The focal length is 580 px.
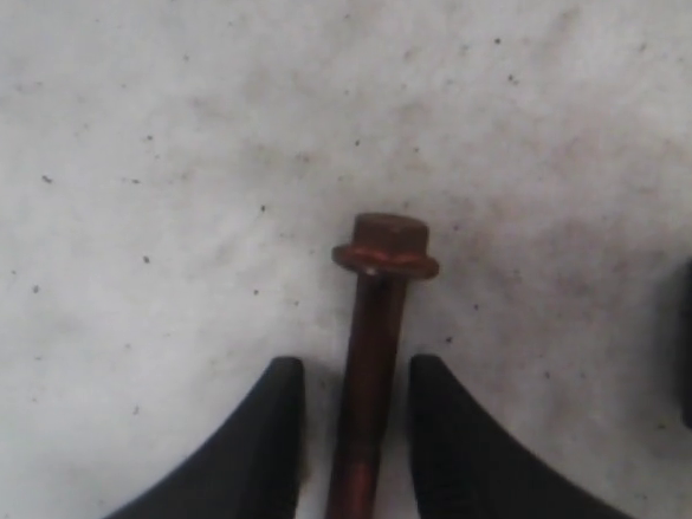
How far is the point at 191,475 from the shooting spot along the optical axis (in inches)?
2.98

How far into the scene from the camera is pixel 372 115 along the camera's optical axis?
0.112 m

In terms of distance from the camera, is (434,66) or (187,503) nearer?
(187,503)

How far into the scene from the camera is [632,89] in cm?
11.1

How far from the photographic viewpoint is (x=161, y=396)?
0.401ft

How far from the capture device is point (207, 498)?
0.230 feet

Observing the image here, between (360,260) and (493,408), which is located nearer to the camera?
(360,260)

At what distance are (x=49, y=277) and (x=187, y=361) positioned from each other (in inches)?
1.26

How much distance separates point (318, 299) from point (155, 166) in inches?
1.64

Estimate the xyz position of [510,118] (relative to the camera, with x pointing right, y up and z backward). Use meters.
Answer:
(0.032, 0.028, -0.112)

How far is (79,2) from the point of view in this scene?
0.109 m

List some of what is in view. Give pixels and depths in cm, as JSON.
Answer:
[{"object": "rusty brown bolt", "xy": [375, 335], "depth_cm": 11.2}]

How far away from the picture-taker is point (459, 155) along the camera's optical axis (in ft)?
0.373

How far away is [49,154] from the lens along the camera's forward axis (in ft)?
0.375

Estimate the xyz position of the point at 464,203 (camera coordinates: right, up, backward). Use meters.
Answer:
(0.024, 0.011, -0.115)

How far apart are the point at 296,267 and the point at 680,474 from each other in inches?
3.65

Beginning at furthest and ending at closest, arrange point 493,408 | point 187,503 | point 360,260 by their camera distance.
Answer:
point 493,408, point 360,260, point 187,503

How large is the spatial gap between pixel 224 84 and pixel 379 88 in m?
0.030
